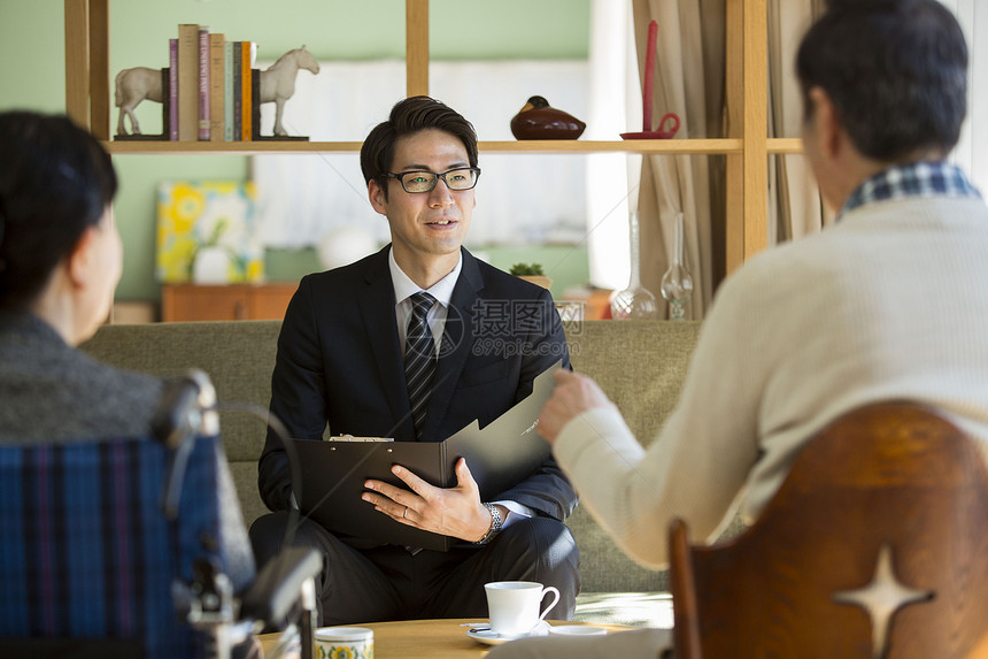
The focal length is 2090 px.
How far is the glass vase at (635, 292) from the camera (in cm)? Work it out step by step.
Opposite edges: (631, 213), (634, 319)
Physical size: about 30.1 cm
Apparent size = sqrt((634 - 631)^2 + (319 - 213)^2) = 106 px
Depth = focal length * physical size / apparent size = 2090 * 30.1 / 106 = 593.5 cm
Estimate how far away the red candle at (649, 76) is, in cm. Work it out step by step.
Opposite edges: (652, 20), (646, 132)
Physical size: about 31.1 cm
Apparent size = sqrt((652 - 646)^2 + (132 - 20)^2) = 112 px
Depth = focal length * physical size / apparent size = 2090 * 31.1 / 112 = 580.3 cm
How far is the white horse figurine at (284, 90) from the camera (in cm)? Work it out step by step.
Opposite edges: (312, 53), (273, 134)
Physical size: about 24.2 cm
Apparent size = sqrt((312 - 273)^2 + (134 - 53)^2) = 90 px
Depth = focal length * physical size / apparent size = 2090 * 24.2 / 90 = 562.0 cm
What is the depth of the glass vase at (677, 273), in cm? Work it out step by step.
Opposite edges: (677, 212), (677, 320)
Physical size: about 30.4 cm
Apparent size = 320 - 212 = 108 px
Depth = focal length * physical size / apparent size = 2090 * 30.4 / 108 = 588.3 cm
